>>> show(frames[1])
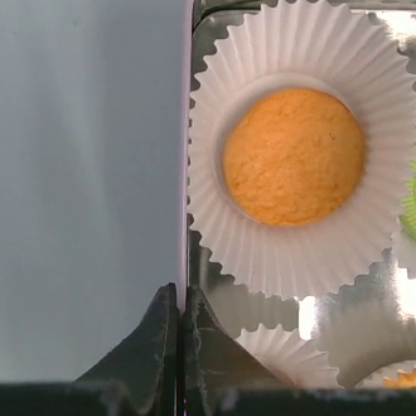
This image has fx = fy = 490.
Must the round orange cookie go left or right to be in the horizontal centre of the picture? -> left
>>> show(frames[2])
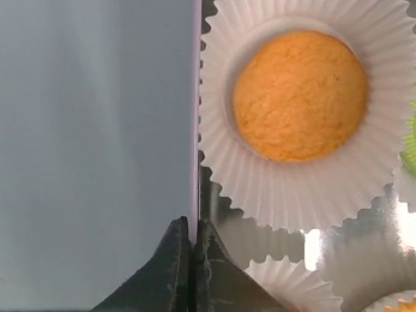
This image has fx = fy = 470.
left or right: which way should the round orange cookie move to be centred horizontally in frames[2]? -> left
